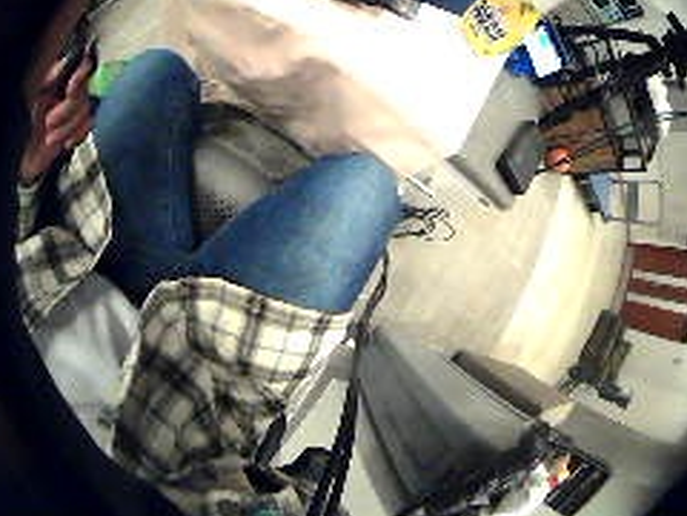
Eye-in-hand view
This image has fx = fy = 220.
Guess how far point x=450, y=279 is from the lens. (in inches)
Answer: Point x=450, y=279 sits about 38 inches away.
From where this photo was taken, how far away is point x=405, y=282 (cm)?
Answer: It's 93 centimetres away.
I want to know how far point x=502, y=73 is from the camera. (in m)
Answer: Around 0.23 metres.
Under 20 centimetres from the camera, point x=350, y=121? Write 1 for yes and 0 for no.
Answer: 0
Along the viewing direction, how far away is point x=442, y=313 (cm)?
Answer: It's 100 centimetres away.
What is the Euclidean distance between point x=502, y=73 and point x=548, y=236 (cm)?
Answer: approx 146 centimetres
